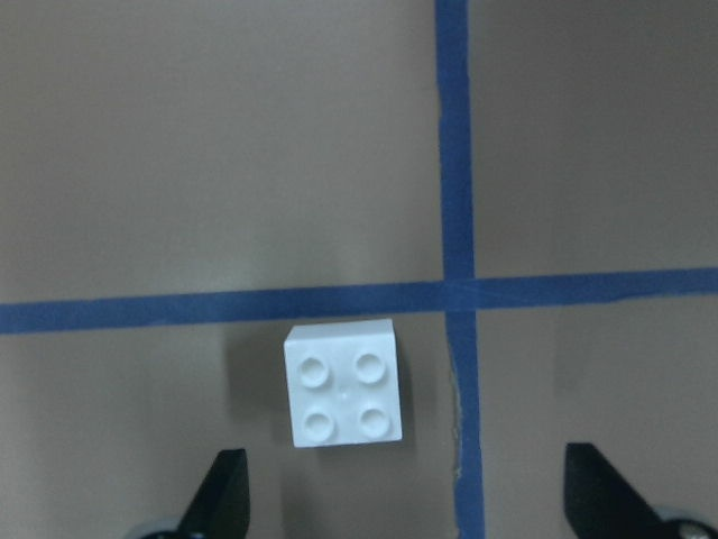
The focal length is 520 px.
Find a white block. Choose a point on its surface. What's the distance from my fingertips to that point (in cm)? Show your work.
Where the fingertips would meet: pixel (402, 458), depth ≈ 16.0 cm
White block: pixel (342, 376), depth ≈ 15.1 cm
Ahead = object depth − fingertip depth = 15.1 − 16.0 = -0.9 cm
Right of the fingertips ≈ -1.8 cm
Down from the fingertips ≈ -2.7 cm
Distance = √(ahead² + right² + down²) = √((-0.9)² + (-1.8)² + (-2.7)²) = 3.4 cm
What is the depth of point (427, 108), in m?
0.163
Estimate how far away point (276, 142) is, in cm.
16.4
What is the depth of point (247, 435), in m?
0.175
